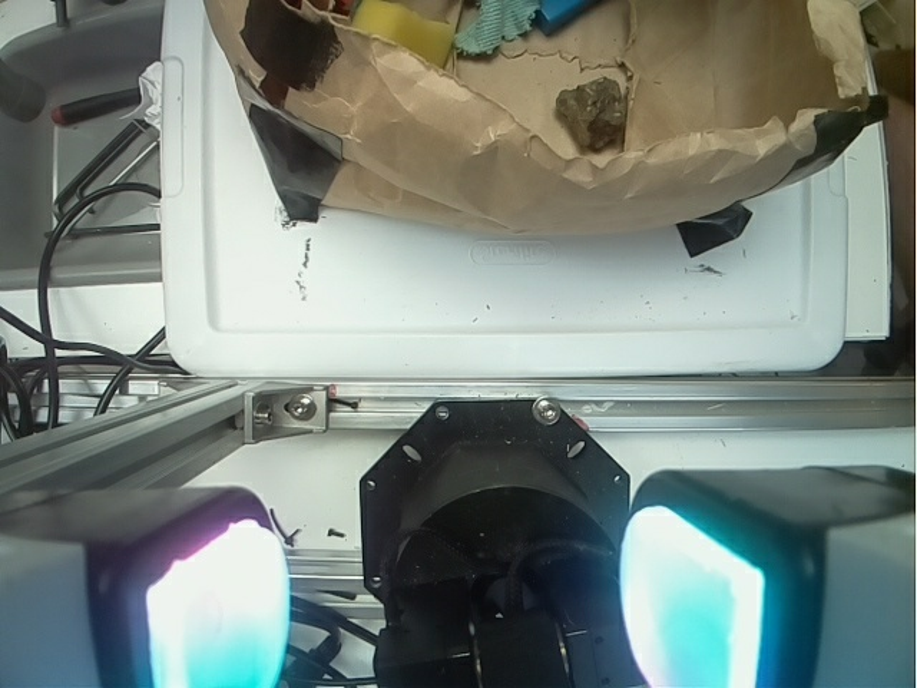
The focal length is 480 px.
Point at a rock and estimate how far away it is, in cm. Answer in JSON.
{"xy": [591, 113], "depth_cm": 25.8}
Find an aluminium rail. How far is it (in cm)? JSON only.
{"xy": [387, 407], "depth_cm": 28.0}
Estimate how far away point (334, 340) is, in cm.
28.1
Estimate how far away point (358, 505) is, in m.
0.286
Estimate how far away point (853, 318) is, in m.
0.260
